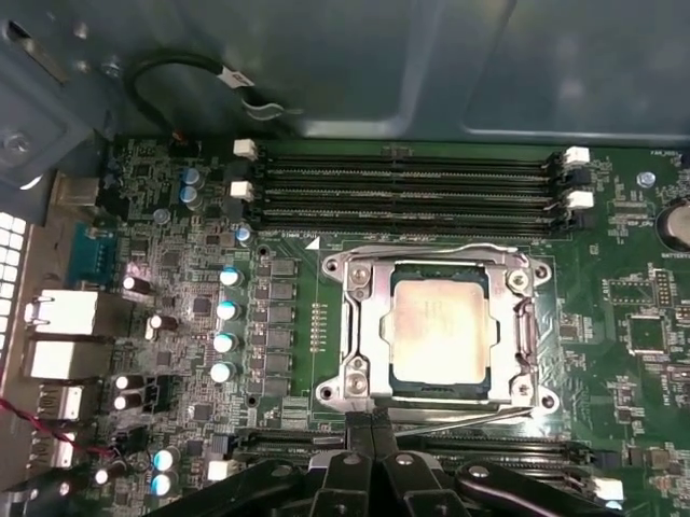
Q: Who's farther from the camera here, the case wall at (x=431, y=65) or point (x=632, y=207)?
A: Point (x=632, y=207).
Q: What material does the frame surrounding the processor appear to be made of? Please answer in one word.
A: Metal
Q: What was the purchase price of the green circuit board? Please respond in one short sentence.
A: The price of the circuit board cannot be determined from the photo.
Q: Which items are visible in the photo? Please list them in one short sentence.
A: The photo shows a green circuit board with a processor in a socket, memory slots, capacitors, a round battery, cables, a case and a black gripper.
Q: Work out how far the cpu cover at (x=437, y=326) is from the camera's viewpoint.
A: Maybe 18.0 cm.
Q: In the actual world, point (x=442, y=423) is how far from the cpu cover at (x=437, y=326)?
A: About 4.0 cm apart.
